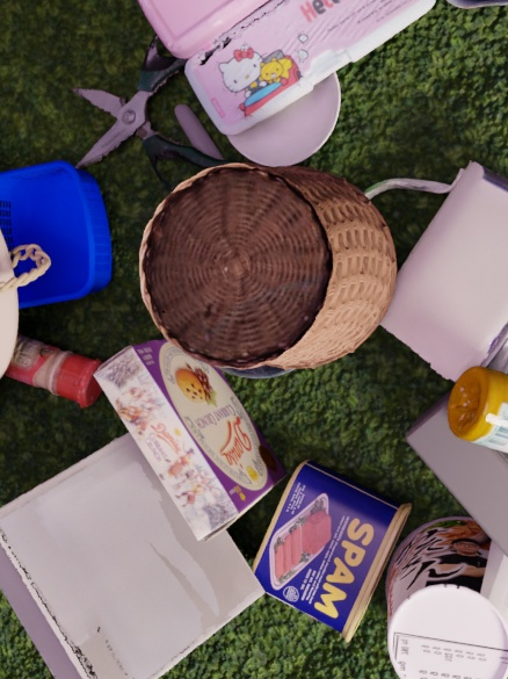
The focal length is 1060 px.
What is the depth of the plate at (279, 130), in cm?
86.0
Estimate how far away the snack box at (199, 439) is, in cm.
82.9
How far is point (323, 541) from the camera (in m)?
0.82
